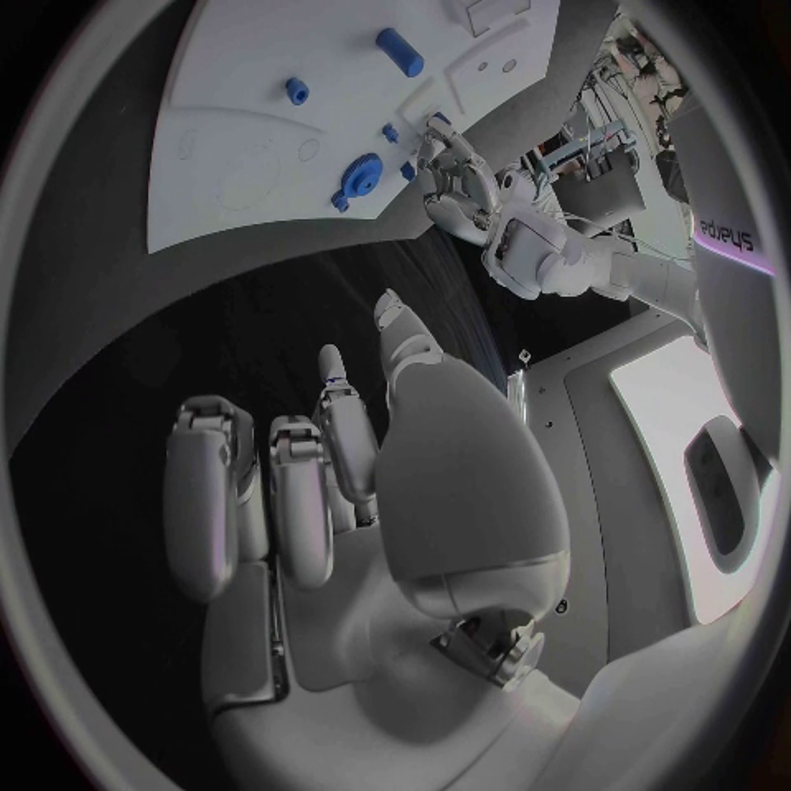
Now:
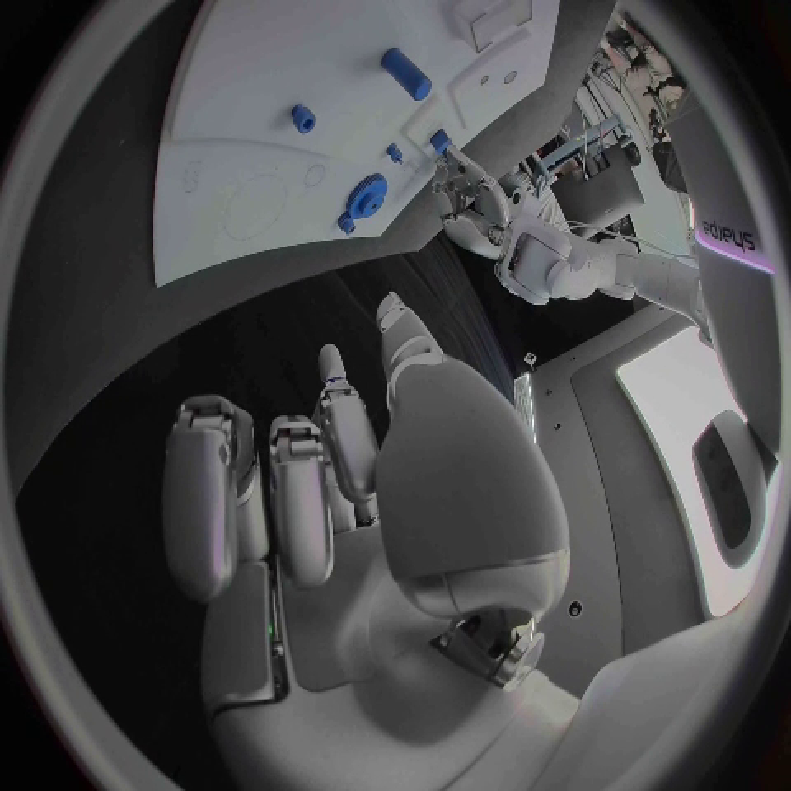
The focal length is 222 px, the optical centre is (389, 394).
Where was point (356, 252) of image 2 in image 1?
[351, 234]
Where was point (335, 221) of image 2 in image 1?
[329, 198]
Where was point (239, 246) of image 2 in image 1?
[232, 217]
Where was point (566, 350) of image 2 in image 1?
[560, 349]
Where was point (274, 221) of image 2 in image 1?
[267, 194]
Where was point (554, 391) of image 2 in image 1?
[547, 389]
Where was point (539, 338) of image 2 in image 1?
[534, 338]
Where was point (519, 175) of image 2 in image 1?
[521, 172]
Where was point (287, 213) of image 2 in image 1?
[280, 186]
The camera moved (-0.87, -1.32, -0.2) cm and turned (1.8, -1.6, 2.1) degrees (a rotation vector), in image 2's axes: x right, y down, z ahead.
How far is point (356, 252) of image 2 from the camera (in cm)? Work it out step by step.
Same point in image 1: (351, 234)
Lens distortion: too large to triangulate
Depth ≈ 42.3 cm
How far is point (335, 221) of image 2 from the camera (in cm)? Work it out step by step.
Same point in image 1: (329, 198)
Lens distortion: too large to triangulate
Depth ≈ 26.5 cm
